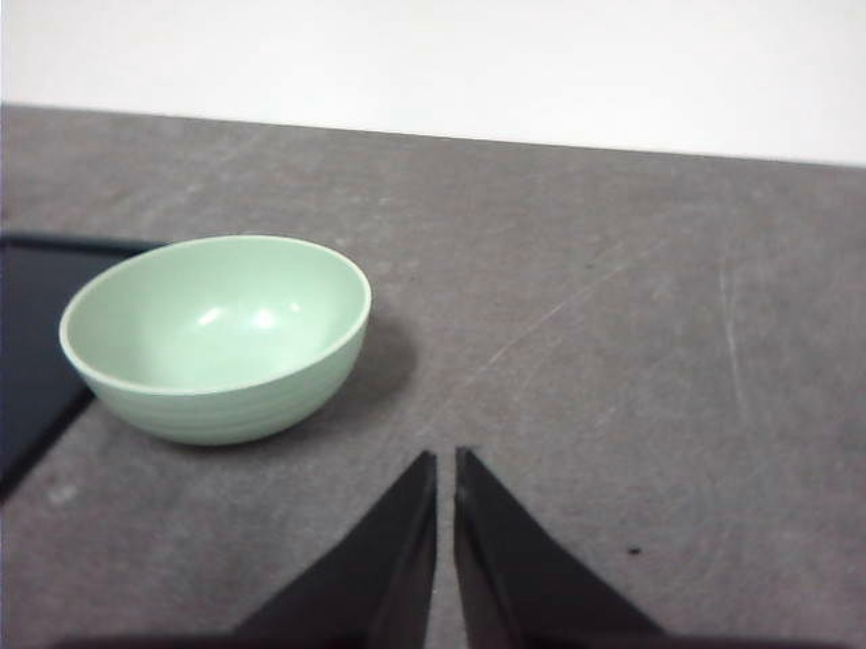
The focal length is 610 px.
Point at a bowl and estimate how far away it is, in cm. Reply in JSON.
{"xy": [211, 341], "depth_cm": 35.1}
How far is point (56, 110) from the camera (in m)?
0.727
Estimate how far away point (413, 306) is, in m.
0.399
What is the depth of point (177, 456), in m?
0.282
